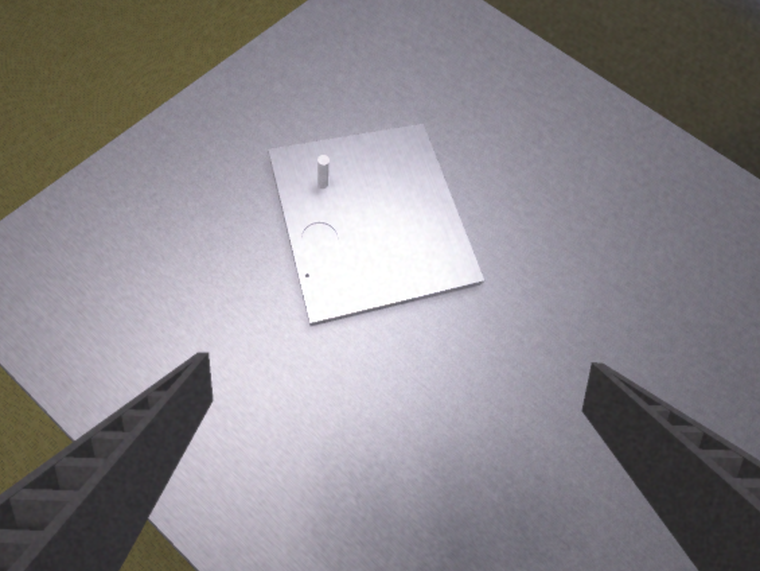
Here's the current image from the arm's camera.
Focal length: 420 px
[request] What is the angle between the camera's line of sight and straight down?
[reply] approximately 21 deg
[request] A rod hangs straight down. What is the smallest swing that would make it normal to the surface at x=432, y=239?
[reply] approximately 0 deg
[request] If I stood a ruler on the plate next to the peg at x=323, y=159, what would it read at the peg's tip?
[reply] approximately 3.9 centimeters
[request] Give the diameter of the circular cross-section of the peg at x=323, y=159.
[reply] approximately 1.0 centimeters
